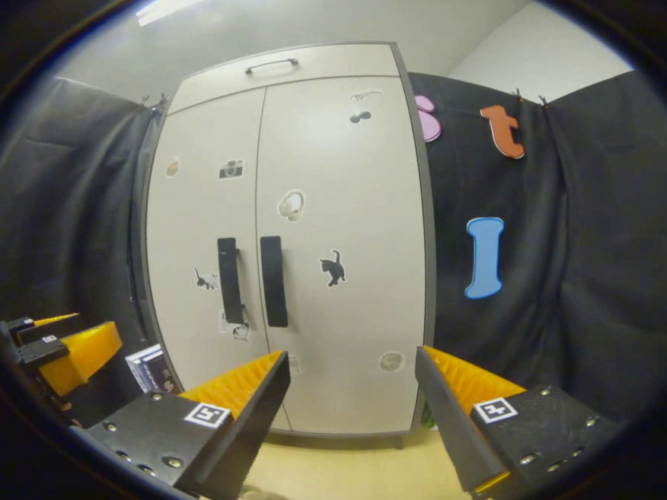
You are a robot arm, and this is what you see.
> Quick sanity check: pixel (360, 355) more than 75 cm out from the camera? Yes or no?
no
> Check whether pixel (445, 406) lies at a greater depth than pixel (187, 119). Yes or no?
no
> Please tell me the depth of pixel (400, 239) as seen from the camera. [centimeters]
33.3 cm
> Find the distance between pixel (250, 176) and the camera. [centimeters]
35.0 cm
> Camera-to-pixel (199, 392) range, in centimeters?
8.4 cm
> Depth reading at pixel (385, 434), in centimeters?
35.2 cm
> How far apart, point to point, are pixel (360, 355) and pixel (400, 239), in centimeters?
21.1 cm
